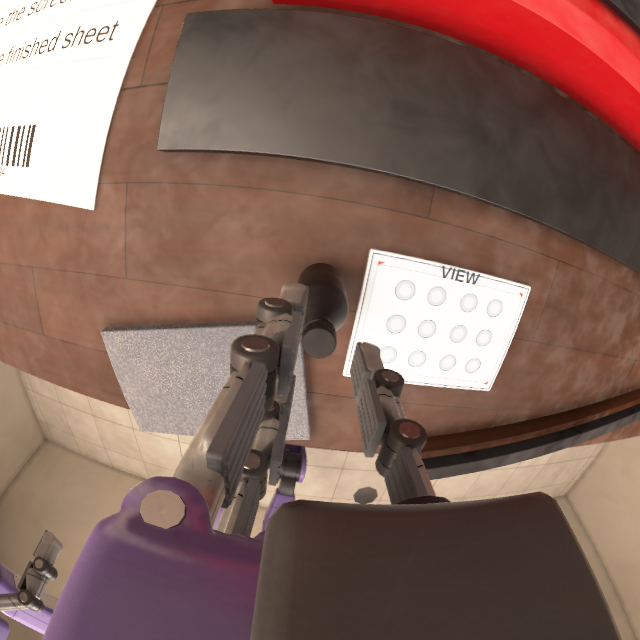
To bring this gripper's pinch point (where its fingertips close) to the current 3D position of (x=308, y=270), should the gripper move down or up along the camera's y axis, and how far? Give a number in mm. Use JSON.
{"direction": "up", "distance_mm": 76}

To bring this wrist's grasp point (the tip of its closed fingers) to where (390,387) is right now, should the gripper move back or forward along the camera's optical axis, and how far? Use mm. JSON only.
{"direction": "back", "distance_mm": 21}

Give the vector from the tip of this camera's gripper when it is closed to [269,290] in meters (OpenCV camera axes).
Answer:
(-0.060, -0.059, 0.187)

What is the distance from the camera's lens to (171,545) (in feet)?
0.101

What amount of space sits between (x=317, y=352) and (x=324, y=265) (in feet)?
0.423

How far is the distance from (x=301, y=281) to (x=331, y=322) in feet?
0.212

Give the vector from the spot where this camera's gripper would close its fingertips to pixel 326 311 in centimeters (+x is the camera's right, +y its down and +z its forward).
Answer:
(0.2, -3.3, 8.4)

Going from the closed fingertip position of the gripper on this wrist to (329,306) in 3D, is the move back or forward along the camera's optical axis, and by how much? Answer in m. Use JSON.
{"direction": "forward", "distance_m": 0.088}

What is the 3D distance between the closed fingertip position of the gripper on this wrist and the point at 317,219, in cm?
20.3

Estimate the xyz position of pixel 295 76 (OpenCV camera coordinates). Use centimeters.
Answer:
(-2.3, -23.3, 22.8)

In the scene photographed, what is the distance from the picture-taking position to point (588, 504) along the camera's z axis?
151.6 centimetres

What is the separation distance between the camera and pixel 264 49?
0.215 metres

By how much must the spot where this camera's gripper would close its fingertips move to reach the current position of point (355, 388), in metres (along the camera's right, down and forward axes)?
(0.015, 0.008, 0.001)

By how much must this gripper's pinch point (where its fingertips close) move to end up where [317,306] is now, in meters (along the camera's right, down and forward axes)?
(-0.005, -0.037, 0.085)

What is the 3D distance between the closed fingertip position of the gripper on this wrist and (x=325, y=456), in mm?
1482

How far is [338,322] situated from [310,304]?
2.8 cm

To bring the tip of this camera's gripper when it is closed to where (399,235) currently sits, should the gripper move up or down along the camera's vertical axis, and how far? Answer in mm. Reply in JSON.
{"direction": "up", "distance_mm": 117}

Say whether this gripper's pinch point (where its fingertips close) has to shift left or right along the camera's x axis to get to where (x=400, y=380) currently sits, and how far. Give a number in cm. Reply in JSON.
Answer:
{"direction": "right", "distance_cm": 3.3}

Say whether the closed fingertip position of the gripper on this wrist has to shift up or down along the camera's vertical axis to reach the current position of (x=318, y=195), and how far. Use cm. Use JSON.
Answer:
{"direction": "up", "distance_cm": 15.4}

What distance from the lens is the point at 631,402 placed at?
1.261 ft
